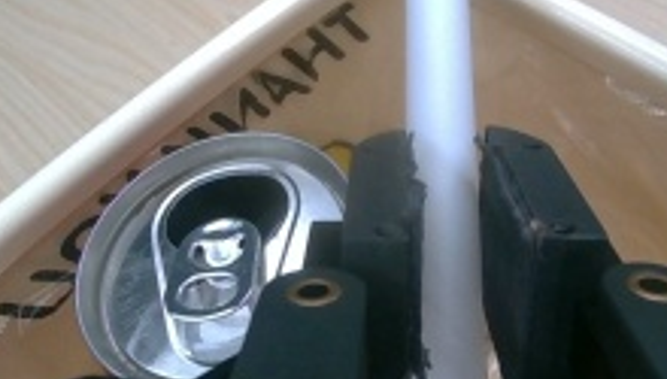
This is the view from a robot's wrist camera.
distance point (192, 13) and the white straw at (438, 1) 30.8cm.
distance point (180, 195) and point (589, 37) 9.5cm.
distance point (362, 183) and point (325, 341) 2.9cm.
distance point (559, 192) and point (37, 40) 40.4cm.
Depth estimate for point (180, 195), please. 13.5cm.
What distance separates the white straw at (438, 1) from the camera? 12.1cm.
